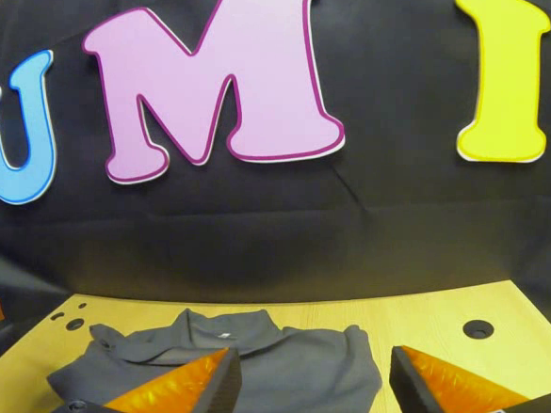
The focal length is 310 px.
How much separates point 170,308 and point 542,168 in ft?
2.505

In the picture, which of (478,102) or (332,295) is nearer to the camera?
(478,102)

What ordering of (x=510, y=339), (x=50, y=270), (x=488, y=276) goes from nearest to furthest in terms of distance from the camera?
1. (x=510, y=339)
2. (x=488, y=276)
3. (x=50, y=270)

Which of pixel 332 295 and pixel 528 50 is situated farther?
pixel 332 295

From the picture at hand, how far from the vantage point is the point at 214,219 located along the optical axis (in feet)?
1.500

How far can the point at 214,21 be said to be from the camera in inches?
12.30

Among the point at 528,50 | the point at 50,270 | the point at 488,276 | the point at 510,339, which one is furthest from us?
the point at 50,270

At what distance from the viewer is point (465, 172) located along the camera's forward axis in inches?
14.57

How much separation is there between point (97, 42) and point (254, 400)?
0.623 meters

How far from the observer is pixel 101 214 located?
0.470 metres

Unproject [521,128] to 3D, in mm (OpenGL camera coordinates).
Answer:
(346, 138, -315)

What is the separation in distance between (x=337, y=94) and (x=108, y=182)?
0.370 m

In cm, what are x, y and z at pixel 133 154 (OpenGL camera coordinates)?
(-21.1, 8.9, -40.9)

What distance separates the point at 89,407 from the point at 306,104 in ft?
1.232

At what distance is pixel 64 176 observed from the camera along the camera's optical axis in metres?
0.433

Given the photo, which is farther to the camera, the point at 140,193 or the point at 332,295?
the point at 332,295

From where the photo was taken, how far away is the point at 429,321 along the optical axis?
0.430 meters

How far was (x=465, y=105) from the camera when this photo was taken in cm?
32.3

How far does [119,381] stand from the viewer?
37.2 centimetres

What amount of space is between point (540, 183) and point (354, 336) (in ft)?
1.401

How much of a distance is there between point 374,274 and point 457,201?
19.9 centimetres

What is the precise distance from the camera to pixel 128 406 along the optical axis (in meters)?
0.078

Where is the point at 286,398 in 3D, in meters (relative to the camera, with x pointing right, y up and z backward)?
(0.008, -0.287, -0.327)
